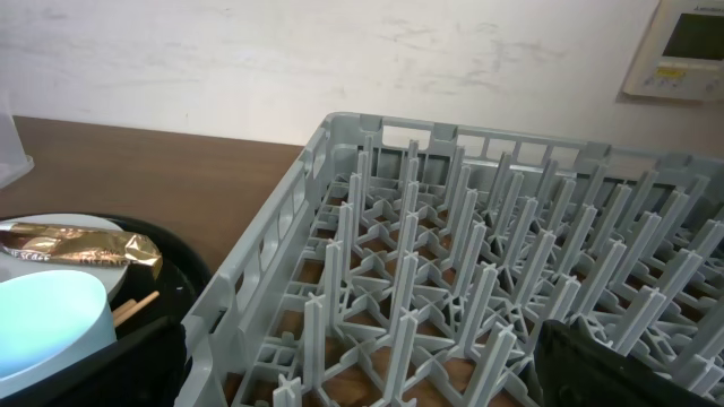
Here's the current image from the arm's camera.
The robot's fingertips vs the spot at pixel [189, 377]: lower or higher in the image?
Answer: higher
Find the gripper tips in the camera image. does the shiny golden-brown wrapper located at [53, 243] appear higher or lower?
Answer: higher
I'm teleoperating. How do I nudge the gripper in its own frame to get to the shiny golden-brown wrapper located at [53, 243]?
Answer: left by 27.5 cm, down by 9.8 cm, forward by 20.8 cm
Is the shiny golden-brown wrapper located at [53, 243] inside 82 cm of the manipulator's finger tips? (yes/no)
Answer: yes
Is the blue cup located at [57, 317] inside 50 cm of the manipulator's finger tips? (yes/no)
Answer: yes
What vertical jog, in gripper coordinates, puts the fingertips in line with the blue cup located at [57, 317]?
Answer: down by 8.3 cm
